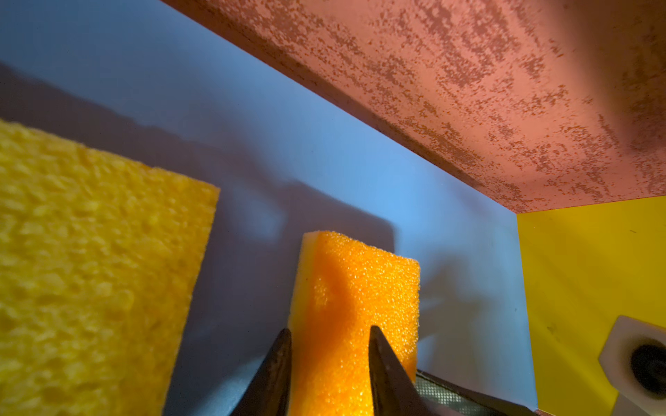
What's the camera depth reading for the yellow sponge @ [90, 252]? Give it in cm.
Roughly 6.2 cm.
gripper has to go left to reach the yellow sponge @ [90, 252]?
Yes.
Per the end effector's camera, does it need to go up or down to point at the yellow sponge @ [90, 252]?
Up.
